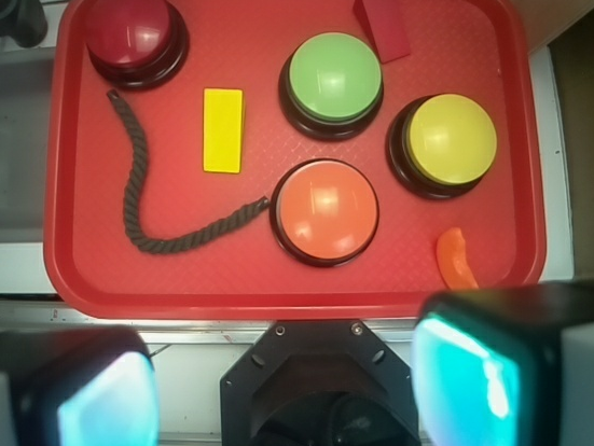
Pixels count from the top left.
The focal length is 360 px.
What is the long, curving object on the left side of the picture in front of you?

It is a dark, twisted piece of rope.

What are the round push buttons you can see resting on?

The round push buttons are resting on a red tray.

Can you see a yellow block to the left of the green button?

Yes, there is a yellow block to the left of the green button.

What is the distance between the camera and the red tray near 284,286? Reply in plain English.

It's 28.9 cm away.

